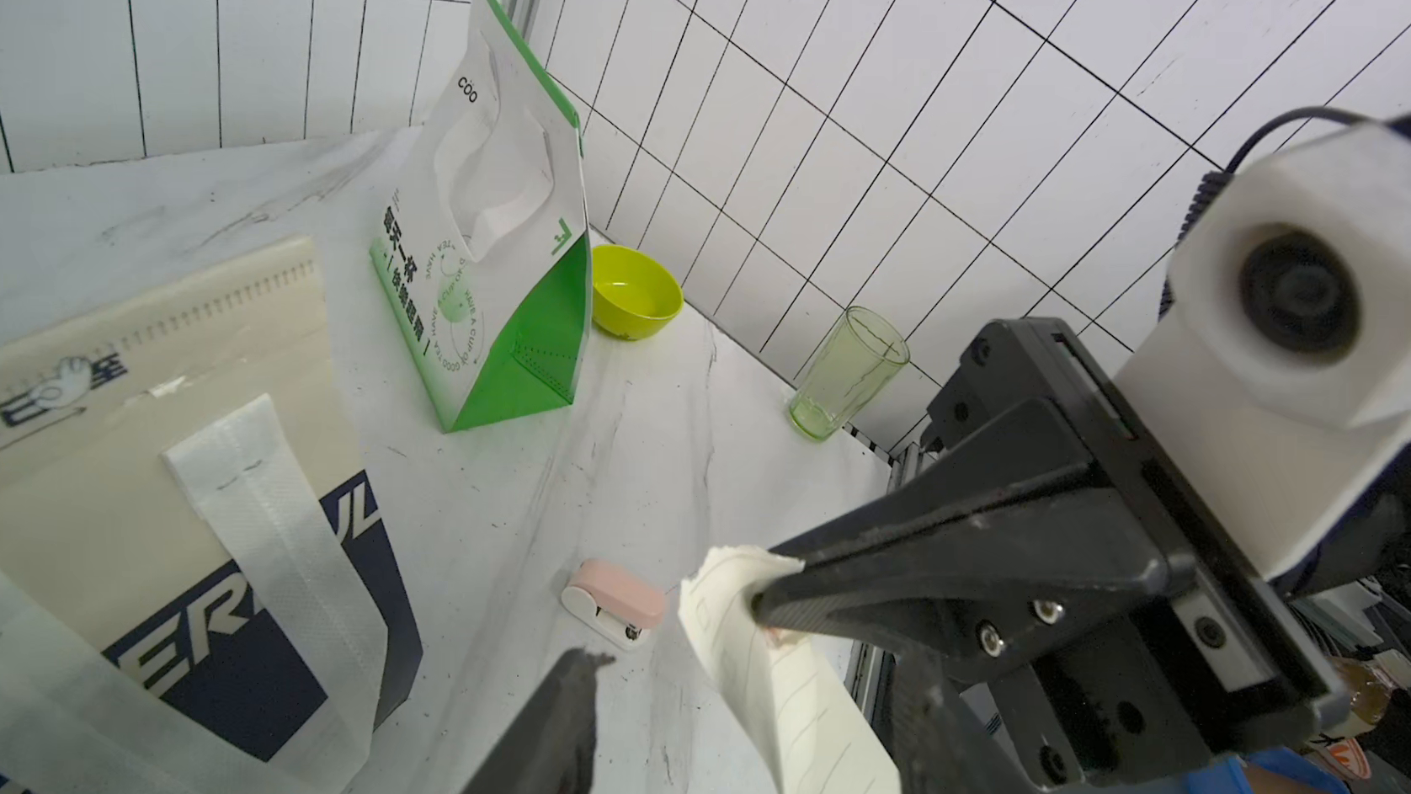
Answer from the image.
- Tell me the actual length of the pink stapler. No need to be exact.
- 64mm
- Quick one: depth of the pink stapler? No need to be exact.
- 380mm
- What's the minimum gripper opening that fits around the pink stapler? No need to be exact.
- 44mm
